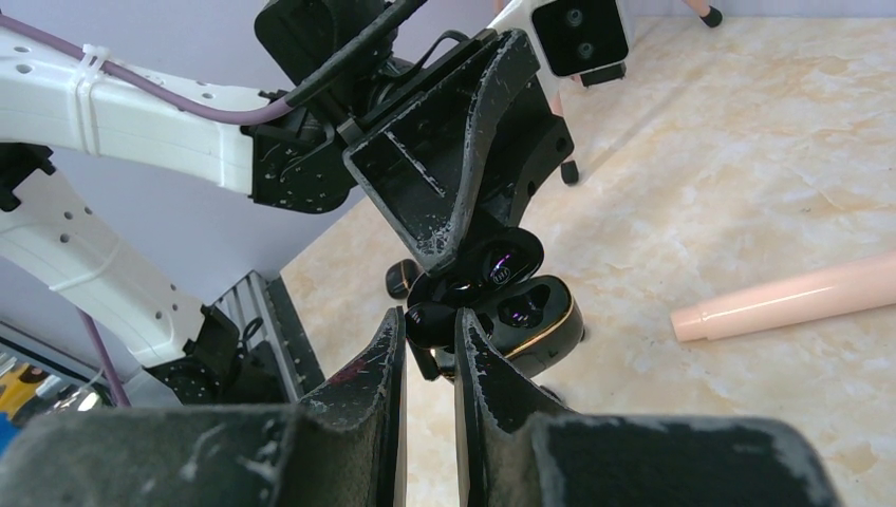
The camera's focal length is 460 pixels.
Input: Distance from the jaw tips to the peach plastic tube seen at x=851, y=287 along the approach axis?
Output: 9.7 centimetres
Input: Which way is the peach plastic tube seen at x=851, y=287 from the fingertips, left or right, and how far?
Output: right: 27.3 centimetres
